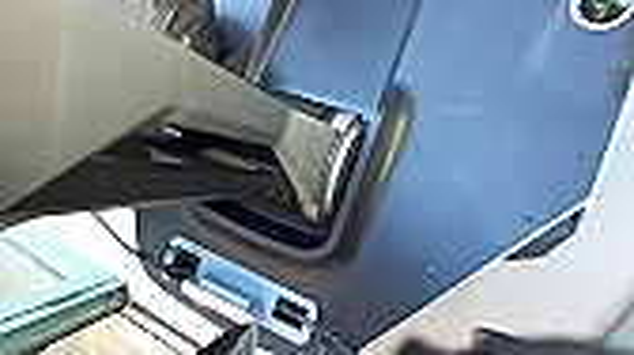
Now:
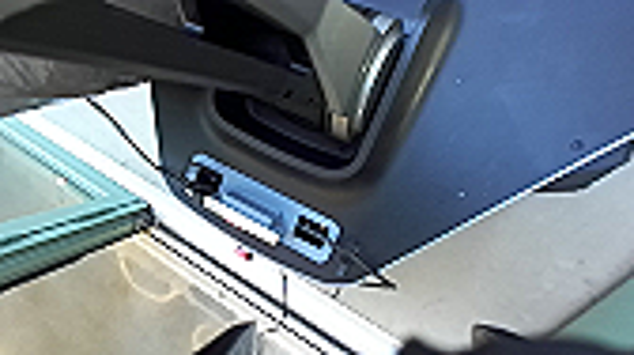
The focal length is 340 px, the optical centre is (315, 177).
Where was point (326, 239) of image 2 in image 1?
[304, 319]
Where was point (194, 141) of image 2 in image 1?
[171, 224]
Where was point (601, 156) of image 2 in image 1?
[553, 229]
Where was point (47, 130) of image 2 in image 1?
hidden
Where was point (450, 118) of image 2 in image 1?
[413, 198]
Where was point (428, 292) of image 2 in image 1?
out of view
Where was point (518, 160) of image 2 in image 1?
[478, 235]
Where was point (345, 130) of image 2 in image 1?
[315, 213]
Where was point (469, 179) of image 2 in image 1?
[436, 254]
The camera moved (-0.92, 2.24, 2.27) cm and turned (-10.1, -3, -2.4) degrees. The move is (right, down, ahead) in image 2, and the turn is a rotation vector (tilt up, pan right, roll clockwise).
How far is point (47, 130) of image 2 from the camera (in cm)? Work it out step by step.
Same point in image 1: hidden, so can't triangulate
Estimated depth ≈ 107.8 cm
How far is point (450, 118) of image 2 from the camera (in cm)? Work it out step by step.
Same point in image 1: (413, 198)
Lens distortion: small
Corrected for the turn = (413, 198) rotated by (10.1, 3, 2.4) degrees = (433, 142)
Disparity in y = 142 - 118 = 24 px
Pixels from centre = 142 - 177 = -35 px
Depth = (focal length × move down - pixels from centre × move ahead) / disparity = (340 × 2.24 - (-35) × 2.27) / 24 = (761.6 - (-79.45)) / 24 = 841.05 / 24 = 35.0 cm
